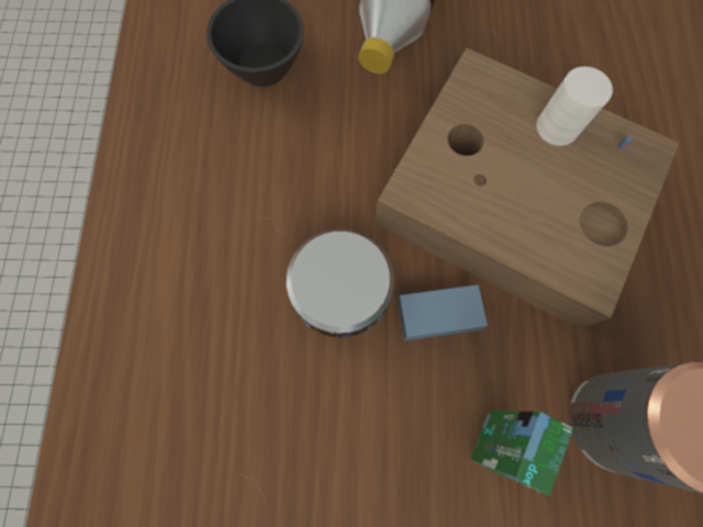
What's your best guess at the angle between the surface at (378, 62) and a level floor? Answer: 90°
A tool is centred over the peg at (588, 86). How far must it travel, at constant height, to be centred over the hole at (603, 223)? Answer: 8.9cm
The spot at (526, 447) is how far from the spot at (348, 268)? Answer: 17.6cm
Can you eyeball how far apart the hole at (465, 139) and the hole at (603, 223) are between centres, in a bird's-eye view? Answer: 12.6cm
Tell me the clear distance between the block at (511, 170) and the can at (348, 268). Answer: 2.3cm
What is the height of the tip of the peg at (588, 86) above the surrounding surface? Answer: 5.2cm
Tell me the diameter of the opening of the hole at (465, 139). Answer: 3.0cm
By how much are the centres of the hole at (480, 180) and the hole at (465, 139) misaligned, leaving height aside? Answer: 3.7cm
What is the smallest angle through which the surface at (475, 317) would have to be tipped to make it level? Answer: 0°
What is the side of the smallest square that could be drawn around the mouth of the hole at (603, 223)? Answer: 3.7cm
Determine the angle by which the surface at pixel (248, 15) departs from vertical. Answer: 22°
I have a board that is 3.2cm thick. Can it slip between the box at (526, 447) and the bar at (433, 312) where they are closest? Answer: yes
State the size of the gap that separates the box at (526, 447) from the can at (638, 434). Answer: 4.3cm
